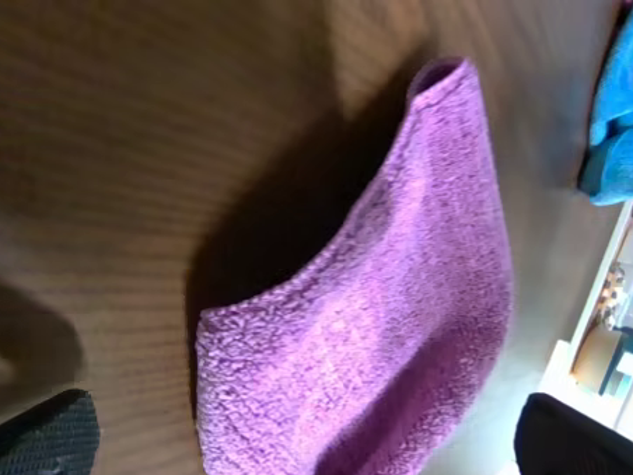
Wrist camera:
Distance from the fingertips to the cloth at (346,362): 3 inches.
